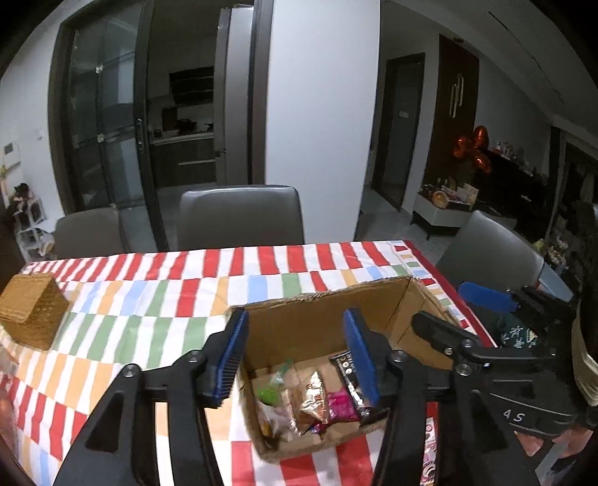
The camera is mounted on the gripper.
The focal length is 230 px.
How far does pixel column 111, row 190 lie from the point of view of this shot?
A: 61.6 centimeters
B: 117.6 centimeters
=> B
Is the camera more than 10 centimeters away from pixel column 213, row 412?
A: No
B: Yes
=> B
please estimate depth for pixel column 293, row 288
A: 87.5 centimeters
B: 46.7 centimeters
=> B
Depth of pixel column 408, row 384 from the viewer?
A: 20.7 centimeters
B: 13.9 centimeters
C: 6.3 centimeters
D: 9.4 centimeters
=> C
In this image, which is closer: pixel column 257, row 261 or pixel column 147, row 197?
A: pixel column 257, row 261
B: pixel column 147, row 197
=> A
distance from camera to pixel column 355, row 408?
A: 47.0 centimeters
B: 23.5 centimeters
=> B
